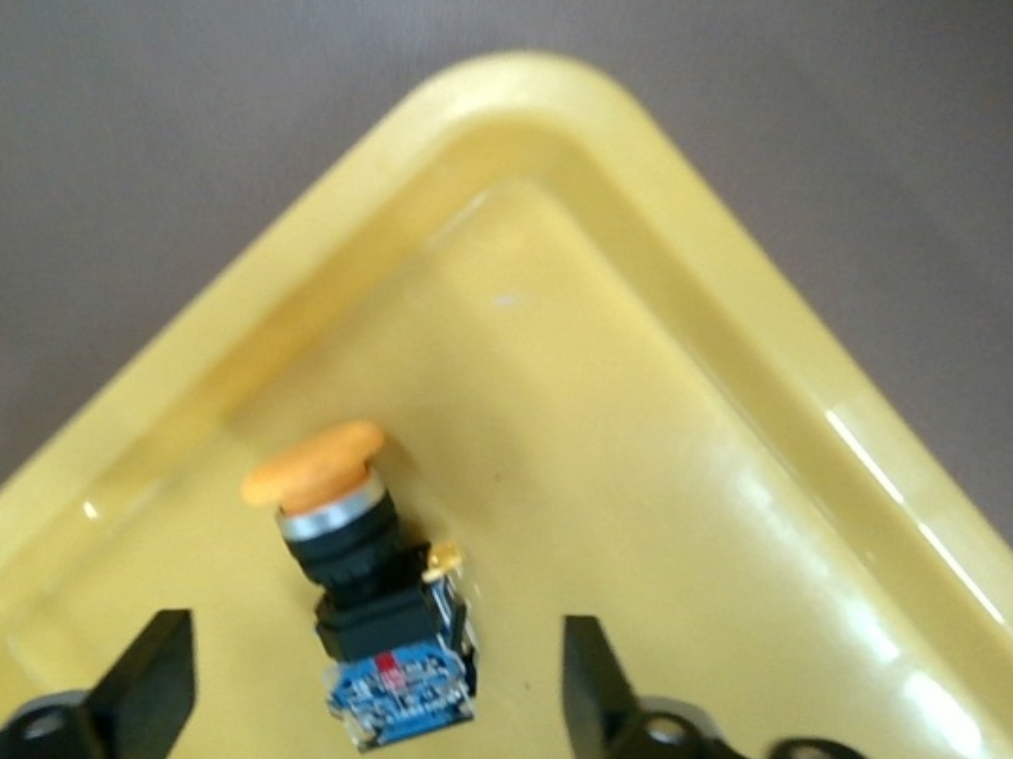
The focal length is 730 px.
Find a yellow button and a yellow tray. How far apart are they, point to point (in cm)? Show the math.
Yellow button: pixel (316, 472), depth ≈ 18.7 cm
Yellow tray: pixel (618, 408), depth ≈ 19.9 cm
Offset across the image ≈ 8.2 cm
Depth offset = 19.9 - 18.7 = 1.2 cm
Distance = √(offset across the image² + depth offset²) = √(8.2² + 1.2²) = 8.3 cm
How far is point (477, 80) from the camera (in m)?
0.166
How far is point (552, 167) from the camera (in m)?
0.177
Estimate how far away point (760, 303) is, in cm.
16.9
